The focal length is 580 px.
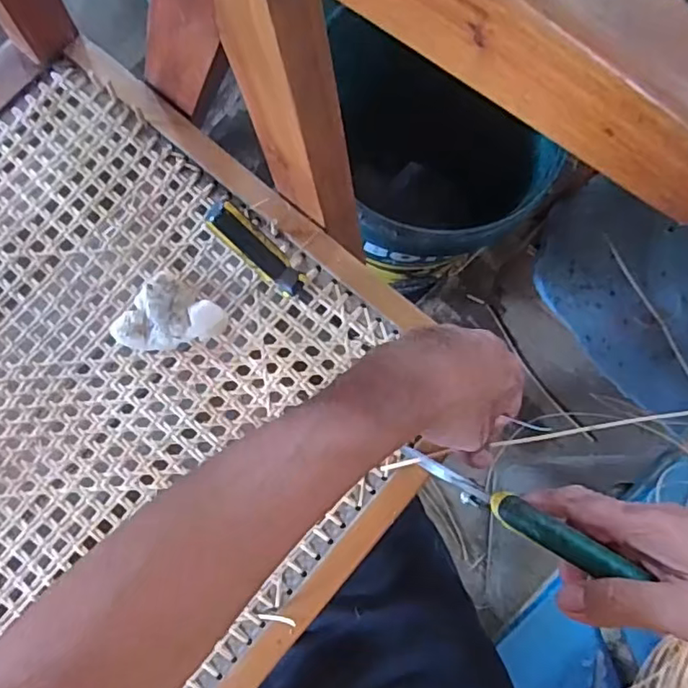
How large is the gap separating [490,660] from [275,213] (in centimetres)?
37.7

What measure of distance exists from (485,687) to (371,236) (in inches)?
17.44

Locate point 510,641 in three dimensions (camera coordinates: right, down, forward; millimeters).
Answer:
(157, 286, 553)

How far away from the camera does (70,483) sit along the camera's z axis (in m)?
0.397

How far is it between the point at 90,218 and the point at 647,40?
1.228 feet

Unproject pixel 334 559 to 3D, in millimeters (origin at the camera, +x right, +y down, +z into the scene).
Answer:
(-8, 157, 411)

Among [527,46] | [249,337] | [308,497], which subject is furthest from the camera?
[249,337]

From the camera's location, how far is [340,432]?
28.1cm

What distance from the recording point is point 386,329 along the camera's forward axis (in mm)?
450

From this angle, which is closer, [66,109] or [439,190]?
[66,109]

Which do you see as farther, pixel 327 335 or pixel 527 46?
pixel 327 335

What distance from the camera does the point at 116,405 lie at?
1.353ft

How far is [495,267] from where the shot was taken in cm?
94.8

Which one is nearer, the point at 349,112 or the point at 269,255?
the point at 269,255

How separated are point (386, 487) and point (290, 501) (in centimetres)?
17.3

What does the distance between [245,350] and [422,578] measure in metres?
0.224

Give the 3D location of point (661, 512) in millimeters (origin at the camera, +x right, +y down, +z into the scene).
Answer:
(174, 94, 334)

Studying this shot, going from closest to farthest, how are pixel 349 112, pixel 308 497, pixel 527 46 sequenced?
1. pixel 527 46
2. pixel 308 497
3. pixel 349 112

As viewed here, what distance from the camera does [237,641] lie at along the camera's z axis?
390 mm

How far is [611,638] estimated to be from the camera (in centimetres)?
55.9

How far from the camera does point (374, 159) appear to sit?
1448 millimetres

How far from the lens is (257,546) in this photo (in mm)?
252

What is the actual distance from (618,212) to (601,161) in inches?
25.90
